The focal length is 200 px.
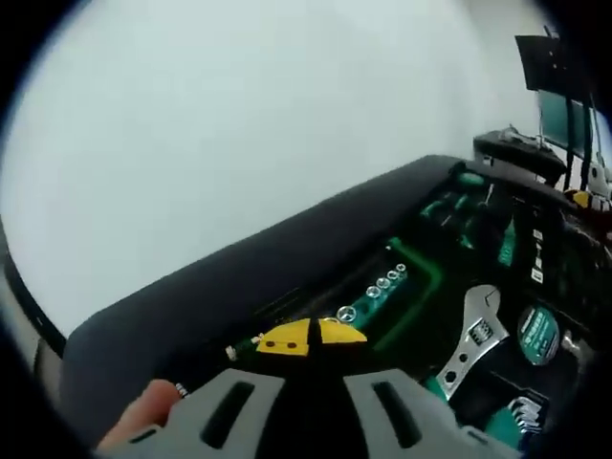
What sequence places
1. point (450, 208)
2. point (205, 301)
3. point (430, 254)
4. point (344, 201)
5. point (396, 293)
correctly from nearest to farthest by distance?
point (396, 293), point (430, 254), point (205, 301), point (450, 208), point (344, 201)

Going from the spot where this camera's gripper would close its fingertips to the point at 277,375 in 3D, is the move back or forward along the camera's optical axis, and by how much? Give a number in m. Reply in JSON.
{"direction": "back", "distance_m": 0.066}

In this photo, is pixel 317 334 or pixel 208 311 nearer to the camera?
pixel 317 334

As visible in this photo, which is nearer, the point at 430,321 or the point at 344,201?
the point at 430,321

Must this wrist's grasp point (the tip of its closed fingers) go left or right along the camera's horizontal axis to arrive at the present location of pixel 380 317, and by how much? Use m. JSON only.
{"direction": "right", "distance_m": 0.052}

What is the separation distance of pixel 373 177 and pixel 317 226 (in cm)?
24.5

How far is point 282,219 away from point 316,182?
9.6 centimetres

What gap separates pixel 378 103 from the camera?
39.3 cm

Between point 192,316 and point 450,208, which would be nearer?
point 192,316

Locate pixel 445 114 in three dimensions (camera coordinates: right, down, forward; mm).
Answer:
(526, -446, 562)

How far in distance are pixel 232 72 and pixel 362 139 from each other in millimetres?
300

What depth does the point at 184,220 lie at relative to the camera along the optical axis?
0.904ft

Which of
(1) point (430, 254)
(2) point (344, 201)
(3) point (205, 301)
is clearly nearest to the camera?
(1) point (430, 254)

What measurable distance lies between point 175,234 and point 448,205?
41.2 centimetres

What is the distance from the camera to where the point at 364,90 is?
362 mm

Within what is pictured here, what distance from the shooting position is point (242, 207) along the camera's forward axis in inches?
12.76

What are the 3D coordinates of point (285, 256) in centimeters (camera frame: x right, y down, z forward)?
(-2.9, 3.3, 23.8)

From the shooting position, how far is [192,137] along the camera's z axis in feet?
0.790

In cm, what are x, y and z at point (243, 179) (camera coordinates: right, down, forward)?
(-10.8, -8.0, 30.8)

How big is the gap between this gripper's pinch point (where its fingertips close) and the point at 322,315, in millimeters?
24

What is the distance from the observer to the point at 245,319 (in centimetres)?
14.6

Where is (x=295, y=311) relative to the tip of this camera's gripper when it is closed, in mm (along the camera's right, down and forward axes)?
(-8, 13, 23)

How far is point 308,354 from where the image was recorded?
2.91 inches

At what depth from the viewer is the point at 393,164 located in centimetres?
48.4

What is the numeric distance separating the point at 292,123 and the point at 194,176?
0.604 feet

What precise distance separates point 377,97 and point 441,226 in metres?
0.360

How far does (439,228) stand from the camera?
197 millimetres
